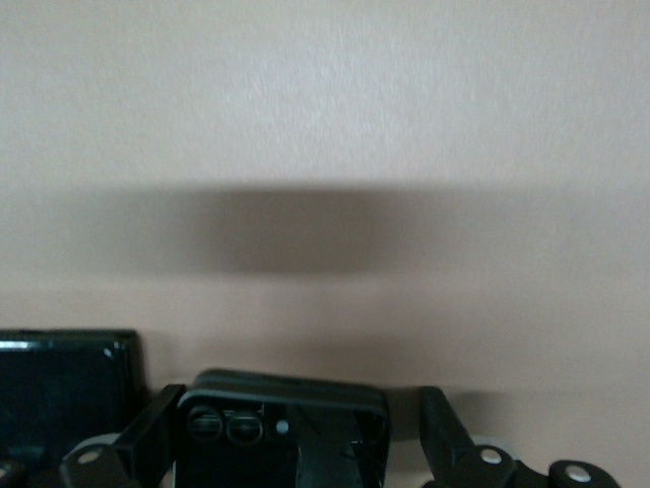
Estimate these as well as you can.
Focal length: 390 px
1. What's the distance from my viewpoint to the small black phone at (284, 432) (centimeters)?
I'd say 12.8 centimeters.
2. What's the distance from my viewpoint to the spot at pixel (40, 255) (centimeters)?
I'd say 13.1 centimeters.
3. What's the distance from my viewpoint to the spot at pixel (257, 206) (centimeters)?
I'd say 12.7 centimeters.
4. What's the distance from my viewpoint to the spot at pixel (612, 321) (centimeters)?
I'd say 13.4 centimeters.
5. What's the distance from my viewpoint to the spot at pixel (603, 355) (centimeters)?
I'd say 13.7 centimeters.
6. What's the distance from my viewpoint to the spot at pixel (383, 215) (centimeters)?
I'd say 12.8 centimeters.
